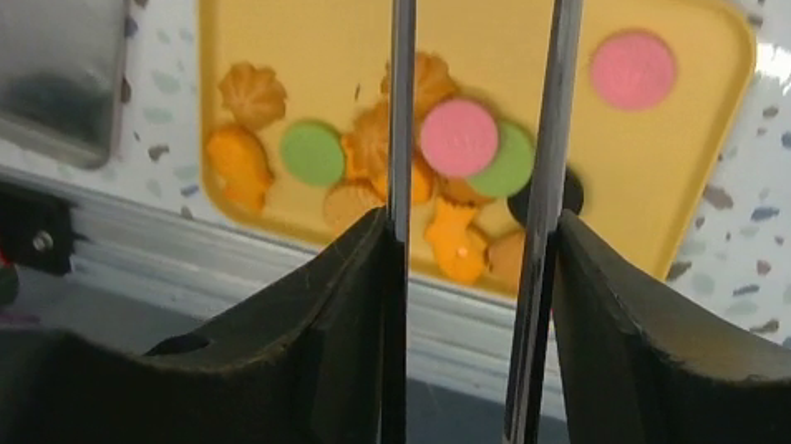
If objects are stored in an array ordered by image column, with index 0 at the left, which gets index 0: the pink disc at (458, 131) or the orange cookie at (252, 93)?
The orange cookie.
If the camera photo were rotated 360 degrees, which side of the green disc at (310, 151) would the pink disc at (458, 131) appear on: right or left?
Right.
Which direction, left or right, would you tug the orange cookie at (252, 93) to get it farther from the middle of the image?
Left.
